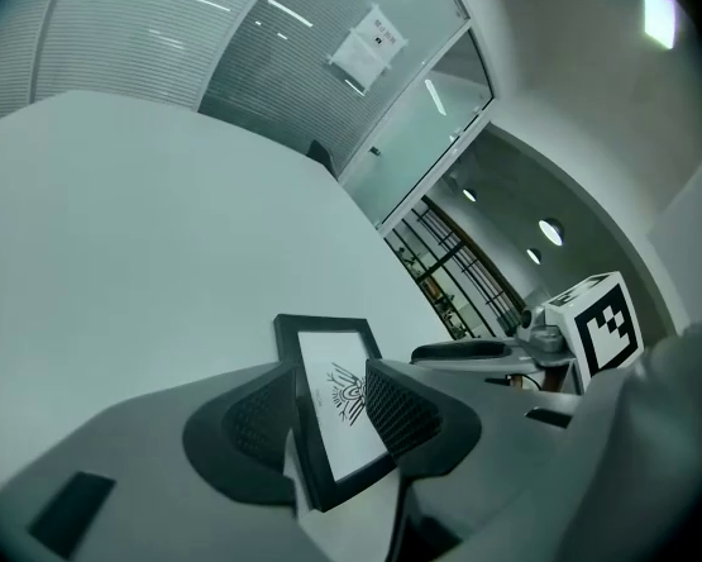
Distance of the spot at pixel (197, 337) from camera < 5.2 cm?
no
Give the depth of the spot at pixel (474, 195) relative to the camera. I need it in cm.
around 564.6 cm
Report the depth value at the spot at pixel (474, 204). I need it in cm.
around 593.0 cm
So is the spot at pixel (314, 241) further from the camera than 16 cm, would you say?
yes
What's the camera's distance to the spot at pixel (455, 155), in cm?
around 180.4 cm
